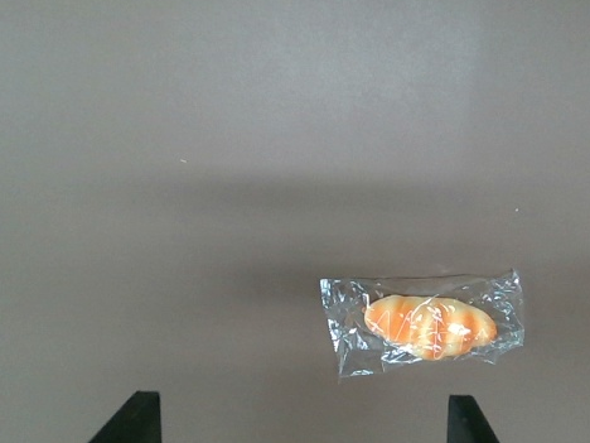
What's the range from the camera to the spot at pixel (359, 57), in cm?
about 45.6 centimeters
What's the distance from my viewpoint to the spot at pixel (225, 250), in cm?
about 50.8 centimeters
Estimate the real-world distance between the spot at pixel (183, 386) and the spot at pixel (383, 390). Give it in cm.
about 21.9 centimeters
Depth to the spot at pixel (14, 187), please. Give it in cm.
about 51.1 centimeters
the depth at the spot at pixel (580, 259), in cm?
about 47.9 centimeters
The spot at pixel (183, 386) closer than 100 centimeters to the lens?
yes
